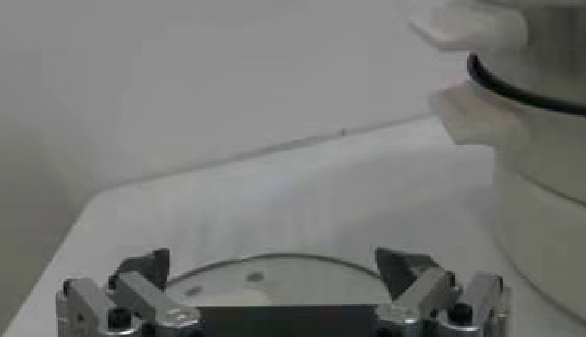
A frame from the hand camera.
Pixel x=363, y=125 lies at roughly 69.7 cm from the camera.
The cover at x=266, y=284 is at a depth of 43.5 cm.
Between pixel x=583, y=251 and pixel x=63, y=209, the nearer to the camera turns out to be pixel x=583, y=251.
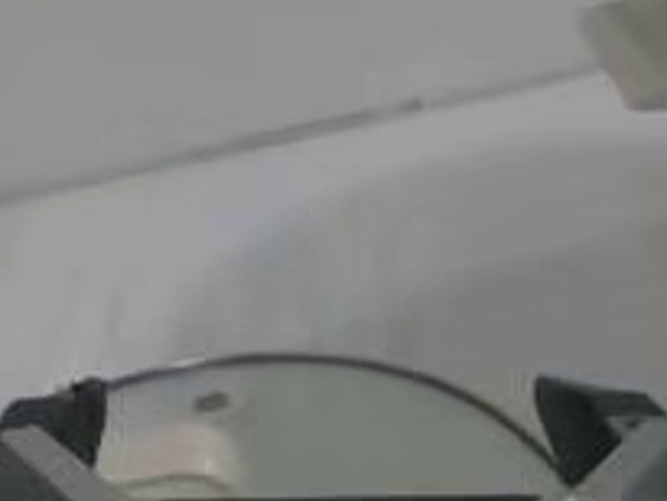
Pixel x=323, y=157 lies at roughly 65.0 cm from the camera.
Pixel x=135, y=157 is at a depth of 68.7 cm.
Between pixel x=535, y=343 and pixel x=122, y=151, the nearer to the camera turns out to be pixel x=535, y=343.
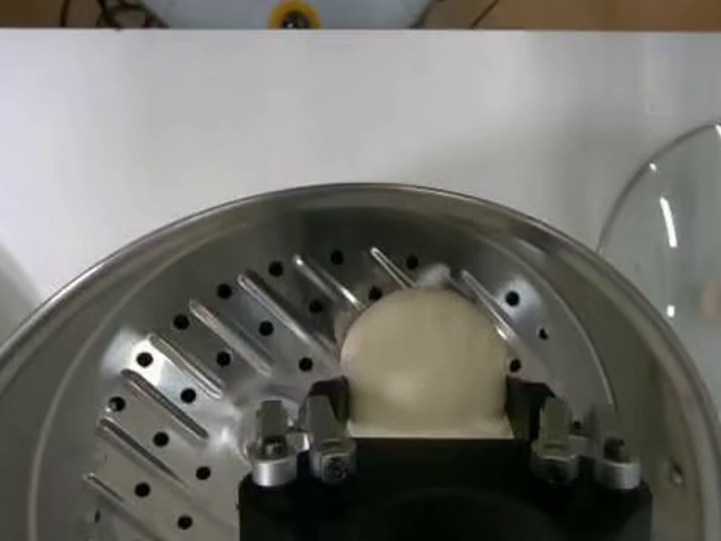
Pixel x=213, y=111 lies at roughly 38.1 cm from the camera.
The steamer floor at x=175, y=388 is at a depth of 24.1 cm.
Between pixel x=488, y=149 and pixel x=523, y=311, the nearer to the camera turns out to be pixel x=523, y=311.
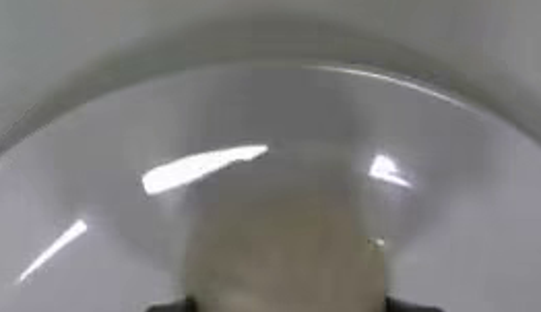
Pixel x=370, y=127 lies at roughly 24.9 cm from the camera.
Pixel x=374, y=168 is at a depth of 25.3 cm.
